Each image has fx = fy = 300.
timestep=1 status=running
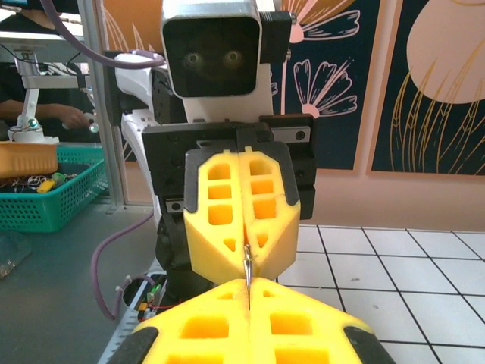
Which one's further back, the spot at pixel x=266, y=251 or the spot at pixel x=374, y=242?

The spot at pixel x=374, y=242

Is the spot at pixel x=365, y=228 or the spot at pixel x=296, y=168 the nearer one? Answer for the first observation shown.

The spot at pixel x=296, y=168

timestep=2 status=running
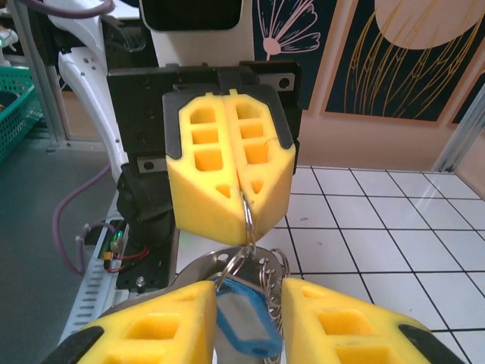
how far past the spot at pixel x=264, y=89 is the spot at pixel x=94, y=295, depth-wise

Approximately 10.7 inches

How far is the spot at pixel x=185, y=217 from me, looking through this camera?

Approximately 4.6 inches

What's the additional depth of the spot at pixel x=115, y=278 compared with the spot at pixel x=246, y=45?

Approximately 10.8 inches

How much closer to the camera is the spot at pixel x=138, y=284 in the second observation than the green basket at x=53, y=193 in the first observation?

6.9 inches

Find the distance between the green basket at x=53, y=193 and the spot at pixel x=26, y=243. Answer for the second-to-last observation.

Approximately 4.4 inches

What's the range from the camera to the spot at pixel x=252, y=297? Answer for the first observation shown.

Approximately 3.0 inches

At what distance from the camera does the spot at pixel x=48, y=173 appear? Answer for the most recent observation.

Approximately 23.5 inches

